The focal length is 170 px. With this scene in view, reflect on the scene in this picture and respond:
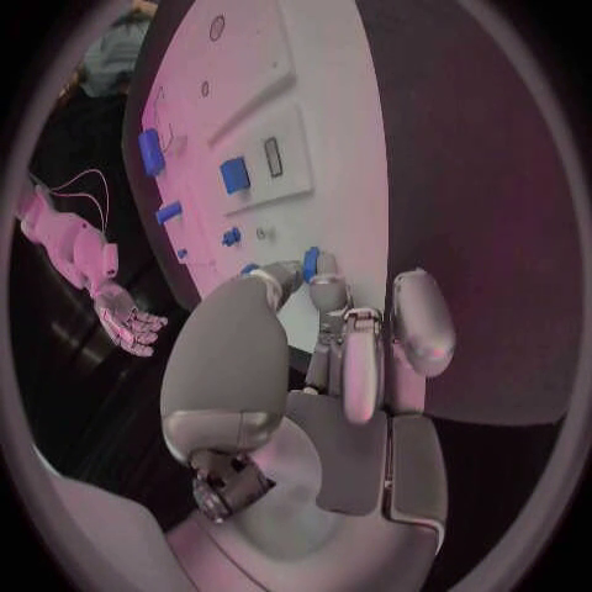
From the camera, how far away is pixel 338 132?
8.6 cm

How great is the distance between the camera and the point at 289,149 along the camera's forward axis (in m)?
0.103

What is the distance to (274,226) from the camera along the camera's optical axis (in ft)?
0.503

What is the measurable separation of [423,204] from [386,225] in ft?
0.092

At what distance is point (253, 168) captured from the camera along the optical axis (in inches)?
4.83

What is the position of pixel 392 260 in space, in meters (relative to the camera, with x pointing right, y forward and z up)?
(0.069, 0.111, 0.021)

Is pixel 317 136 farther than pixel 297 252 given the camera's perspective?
No

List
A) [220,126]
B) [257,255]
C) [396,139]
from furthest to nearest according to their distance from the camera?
1. [257,255]
2. [220,126]
3. [396,139]

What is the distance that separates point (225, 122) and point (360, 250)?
0.149 meters

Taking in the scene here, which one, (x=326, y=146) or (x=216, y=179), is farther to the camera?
(x=216, y=179)

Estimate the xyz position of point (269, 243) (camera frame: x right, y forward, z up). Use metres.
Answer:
(-0.031, 0.168, 0.043)

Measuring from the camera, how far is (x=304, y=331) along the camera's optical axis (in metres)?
0.214

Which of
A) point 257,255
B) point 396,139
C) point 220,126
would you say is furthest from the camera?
point 257,255

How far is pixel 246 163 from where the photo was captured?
4.85 inches

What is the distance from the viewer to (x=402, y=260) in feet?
0.351

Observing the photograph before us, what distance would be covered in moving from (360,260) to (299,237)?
2.22 inches

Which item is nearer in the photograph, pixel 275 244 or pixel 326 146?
pixel 326 146

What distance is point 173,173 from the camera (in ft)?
0.622

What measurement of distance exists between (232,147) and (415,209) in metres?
0.155

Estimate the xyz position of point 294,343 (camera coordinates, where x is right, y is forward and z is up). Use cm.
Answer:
(-0.7, 24.3, -5.6)

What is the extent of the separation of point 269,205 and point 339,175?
0.226 feet

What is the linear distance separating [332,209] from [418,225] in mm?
62

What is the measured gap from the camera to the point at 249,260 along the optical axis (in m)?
0.199
